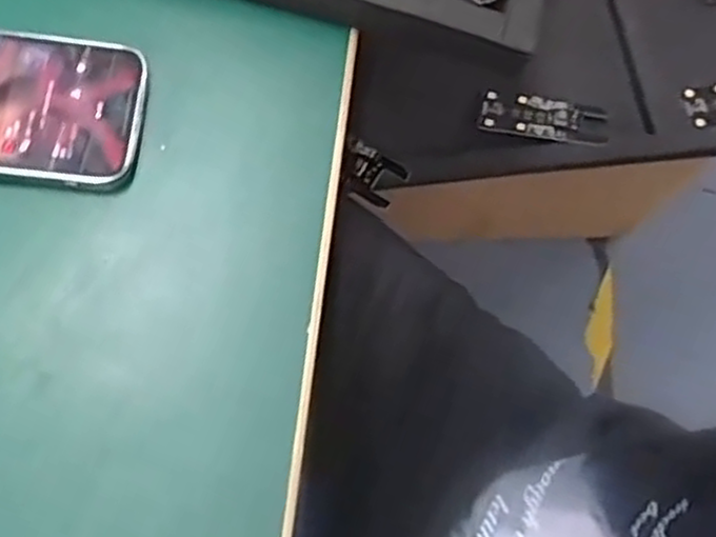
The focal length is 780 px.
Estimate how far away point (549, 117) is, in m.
0.635
